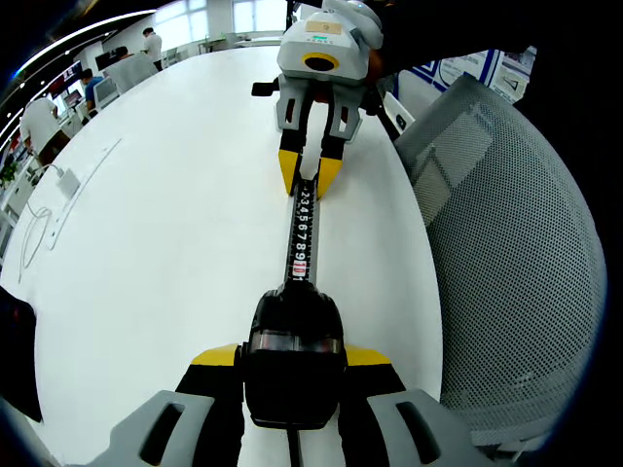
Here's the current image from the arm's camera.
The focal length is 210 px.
depth of the spot at pixel (136,168)
I need it in centimetres. -> Roughly 24.2 cm.
Pick the farther one: the blade near (302,233) or the spot at pixel (276,161). -> The spot at pixel (276,161).
Quick one: the spot at pixel (168,139) nearer the lens than the spot at pixel (159,176)? -> No.
Which of these is closer to the viewer: the spot at pixel (245,197) or the spot at pixel (439,304)? -> The spot at pixel (439,304).
Tell me if the spot at pixel (376,190) is beyond 40 cm from the camera. -> No.
